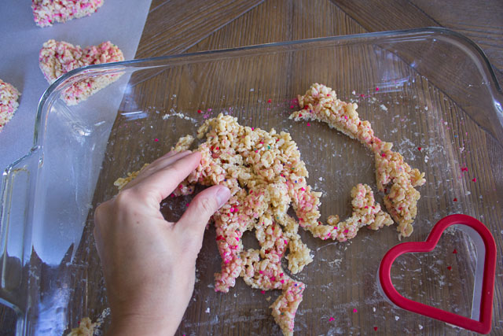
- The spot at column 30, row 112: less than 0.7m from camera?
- Yes.
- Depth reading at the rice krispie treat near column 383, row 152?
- Roughly 0.376m.
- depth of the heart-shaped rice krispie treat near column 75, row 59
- Roughly 0.417m.
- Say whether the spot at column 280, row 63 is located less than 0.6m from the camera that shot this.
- Yes.
